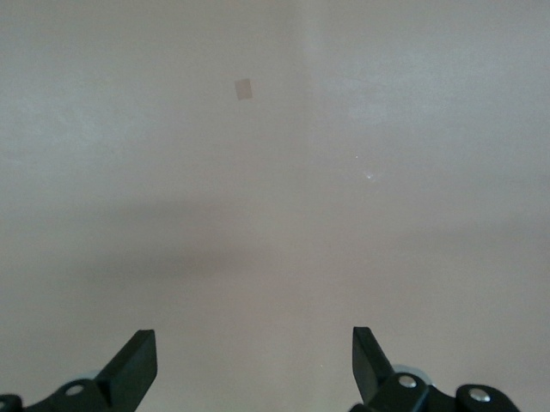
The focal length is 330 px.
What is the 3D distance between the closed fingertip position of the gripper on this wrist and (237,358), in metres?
0.509

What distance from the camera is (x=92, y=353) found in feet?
2.023

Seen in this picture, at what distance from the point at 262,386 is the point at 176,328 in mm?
200

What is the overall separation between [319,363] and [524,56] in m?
0.618

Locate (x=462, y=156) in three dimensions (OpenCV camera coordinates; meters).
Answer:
(0.303, -0.087, 0.542)

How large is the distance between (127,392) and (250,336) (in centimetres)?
51.4

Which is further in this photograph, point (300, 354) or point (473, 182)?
point (300, 354)

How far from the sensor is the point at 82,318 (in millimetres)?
601

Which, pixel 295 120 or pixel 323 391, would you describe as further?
pixel 323 391

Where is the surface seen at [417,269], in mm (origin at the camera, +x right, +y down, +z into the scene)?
(246, 106, 584)

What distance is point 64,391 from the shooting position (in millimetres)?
102

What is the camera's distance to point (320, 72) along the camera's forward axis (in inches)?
20.25

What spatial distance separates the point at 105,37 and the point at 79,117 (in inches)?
5.08

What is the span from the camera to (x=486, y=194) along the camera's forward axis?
556mm

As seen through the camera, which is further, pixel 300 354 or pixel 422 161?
pixel 300 354

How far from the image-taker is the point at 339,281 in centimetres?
58.8

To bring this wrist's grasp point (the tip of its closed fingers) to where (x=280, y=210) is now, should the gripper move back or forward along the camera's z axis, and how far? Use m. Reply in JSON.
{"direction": "forward", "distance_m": 0.396}

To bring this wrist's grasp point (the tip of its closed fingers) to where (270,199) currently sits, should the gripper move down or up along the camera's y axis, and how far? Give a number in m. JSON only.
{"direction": "up", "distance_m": 0.079}

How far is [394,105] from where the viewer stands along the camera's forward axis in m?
0.525

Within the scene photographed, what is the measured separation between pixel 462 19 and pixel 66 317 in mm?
828

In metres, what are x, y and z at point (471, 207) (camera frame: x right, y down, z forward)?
(0.328, -0.004, 0.560)

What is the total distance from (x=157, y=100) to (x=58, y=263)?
336mm

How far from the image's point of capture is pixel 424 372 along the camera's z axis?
2.058ft

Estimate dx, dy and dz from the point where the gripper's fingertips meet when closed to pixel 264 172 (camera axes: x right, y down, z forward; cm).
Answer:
(-1.2, -12.3, 38.2)

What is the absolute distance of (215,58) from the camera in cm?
50.9
